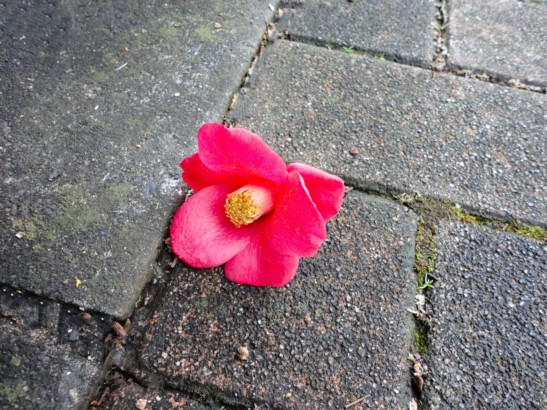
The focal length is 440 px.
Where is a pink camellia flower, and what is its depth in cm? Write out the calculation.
Pixel: (251, 208)
Edge pixels: (182, 176), (325, 235)
Span in pixels = √((325 - 182)² + (235 - 176)²) = 155 px
Actual span ≈ 6.7 cm
Depth = focal length × actual span / span in pixels = 440 × 6.7 / 155 = 19.0 cm
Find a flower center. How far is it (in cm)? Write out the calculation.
Pixel: (250, 203)
Edge pixels: (226, 215), (275, 190)
Span in pixels = √((275 - 226)² + (215 - 190)²) = 55 px
Actual span ≈ 2.4 cm
Depth = focal length × actual span / span in pixels = 440 × 2.4 / 55 = 19.2 cm
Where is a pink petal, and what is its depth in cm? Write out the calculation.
Pixel: (239, 153)
Edge pixels: (197, 135), (286, 173)
Span in pixels = √((286 - 197)² + (173 - 135)²) = 97 px
Actual span ≈ 4.0 cm
Depth = focal length × actual span / span in pixels = 440 × 4.0 / 97 = 18.1 cm
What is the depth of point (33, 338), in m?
0.189
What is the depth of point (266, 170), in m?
0.182
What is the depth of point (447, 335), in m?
0.206
